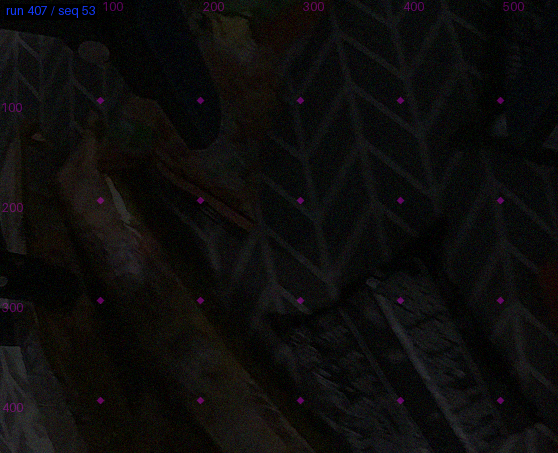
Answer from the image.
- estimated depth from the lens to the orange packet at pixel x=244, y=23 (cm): 17
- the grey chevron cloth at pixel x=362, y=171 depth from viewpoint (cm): 21
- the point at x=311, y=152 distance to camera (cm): 21
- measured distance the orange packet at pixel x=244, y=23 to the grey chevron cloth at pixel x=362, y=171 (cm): 9
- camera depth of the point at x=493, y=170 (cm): 19
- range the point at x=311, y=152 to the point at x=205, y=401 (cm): 13
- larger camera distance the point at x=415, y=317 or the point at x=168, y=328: point at x=168, y=328
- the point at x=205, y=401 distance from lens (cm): 20
